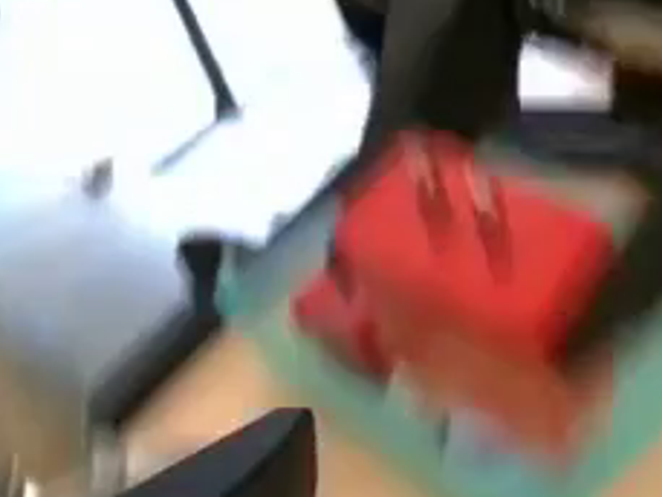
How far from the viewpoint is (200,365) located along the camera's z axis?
624mm

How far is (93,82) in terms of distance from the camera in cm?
393.0

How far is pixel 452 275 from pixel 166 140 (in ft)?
10.277

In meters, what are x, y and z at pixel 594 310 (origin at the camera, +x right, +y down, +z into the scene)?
(0.045, 0.011, 0.155)

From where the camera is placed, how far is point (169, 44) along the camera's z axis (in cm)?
400.7

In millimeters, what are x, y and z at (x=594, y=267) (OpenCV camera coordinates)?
(45, 3, 155)

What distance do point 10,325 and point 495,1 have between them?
26.6 centimetres

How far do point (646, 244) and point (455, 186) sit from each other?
0.036 metres

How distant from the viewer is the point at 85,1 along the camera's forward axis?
14.933 feet

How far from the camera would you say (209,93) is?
11.264 ft

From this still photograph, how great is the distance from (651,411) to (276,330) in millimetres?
220

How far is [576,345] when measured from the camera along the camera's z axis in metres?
0.155

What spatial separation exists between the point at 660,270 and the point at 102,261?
2619 millimetres

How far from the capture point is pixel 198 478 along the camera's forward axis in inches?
3.42

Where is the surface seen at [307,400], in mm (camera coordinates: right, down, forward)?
(-12, 90, 558)

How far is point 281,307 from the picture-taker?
55.7 centimetres

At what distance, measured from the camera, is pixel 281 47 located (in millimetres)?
3588
